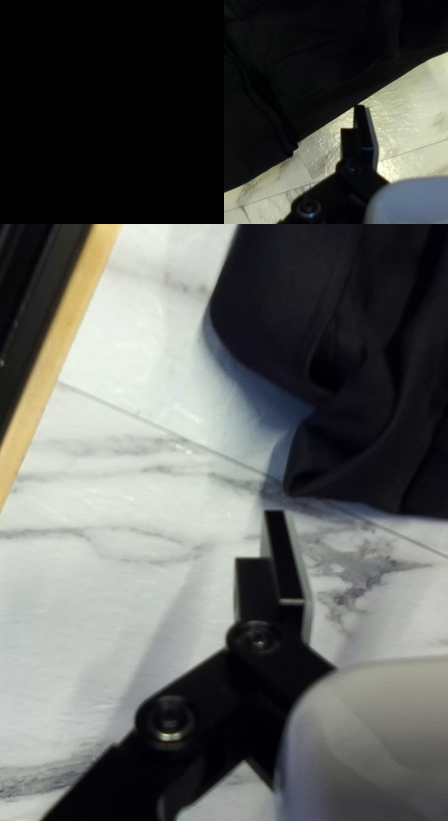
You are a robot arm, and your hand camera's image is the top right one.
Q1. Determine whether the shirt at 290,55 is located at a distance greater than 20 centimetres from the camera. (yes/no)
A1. yes

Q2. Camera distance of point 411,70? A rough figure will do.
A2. The z-distance from the camera to point 411,70 is 27 centimetres.

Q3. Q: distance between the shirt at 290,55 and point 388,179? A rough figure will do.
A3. The distance separating the shirt at 290,55 and point 388,179 is roughly 17 centimetres.

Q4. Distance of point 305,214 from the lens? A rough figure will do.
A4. From the viewpoint of this photo, point 305,214 is 9 centimetres away.

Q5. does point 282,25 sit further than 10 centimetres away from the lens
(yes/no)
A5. yes

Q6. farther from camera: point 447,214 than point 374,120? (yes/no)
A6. no

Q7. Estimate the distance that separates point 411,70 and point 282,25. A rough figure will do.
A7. The distance of point 411,70 from point 282,25 is about 13 centimetres.

